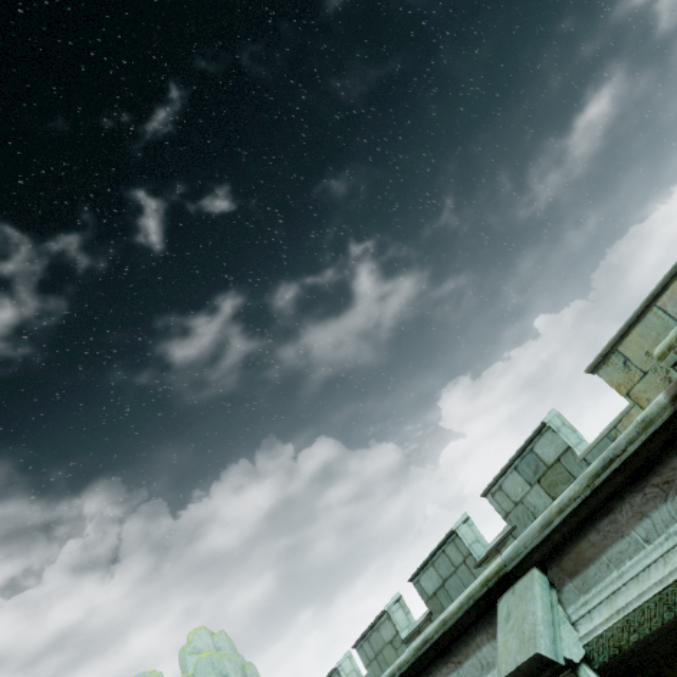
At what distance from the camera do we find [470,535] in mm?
10481

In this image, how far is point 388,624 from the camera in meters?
12.6

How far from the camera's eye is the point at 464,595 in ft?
17.8

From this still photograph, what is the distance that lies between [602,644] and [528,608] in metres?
0.65

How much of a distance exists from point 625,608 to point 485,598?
64.6 inches

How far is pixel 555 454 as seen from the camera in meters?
8.25

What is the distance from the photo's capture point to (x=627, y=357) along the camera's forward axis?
7057 mm

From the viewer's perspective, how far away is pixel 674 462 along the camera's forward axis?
143 inches

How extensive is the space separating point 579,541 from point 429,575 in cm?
770

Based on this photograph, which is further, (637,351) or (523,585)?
(637,351)

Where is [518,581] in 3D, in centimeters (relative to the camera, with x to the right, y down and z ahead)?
(189, 248, 490)

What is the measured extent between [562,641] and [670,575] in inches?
47.9

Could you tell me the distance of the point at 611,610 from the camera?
4.13 metres

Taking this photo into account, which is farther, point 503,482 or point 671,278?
point 503,482

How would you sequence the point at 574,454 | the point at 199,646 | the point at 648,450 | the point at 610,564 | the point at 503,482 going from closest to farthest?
1. the point at 648,450
2. the point at 610,564
3. the point at 574,454
4. the point at 503,482
5. the point at 199,646

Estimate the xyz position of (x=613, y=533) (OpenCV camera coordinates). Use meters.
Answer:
(2.49, 1.74, 4.14)

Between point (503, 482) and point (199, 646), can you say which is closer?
point (503, 482)

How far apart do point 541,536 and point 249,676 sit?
51239 millimetres

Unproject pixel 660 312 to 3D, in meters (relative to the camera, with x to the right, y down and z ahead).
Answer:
(4.92, -0.40, 6.58)

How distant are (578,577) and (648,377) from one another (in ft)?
12.7

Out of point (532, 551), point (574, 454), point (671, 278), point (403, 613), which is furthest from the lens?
point (403, 613)

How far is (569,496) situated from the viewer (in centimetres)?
425

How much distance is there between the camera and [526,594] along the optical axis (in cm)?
465
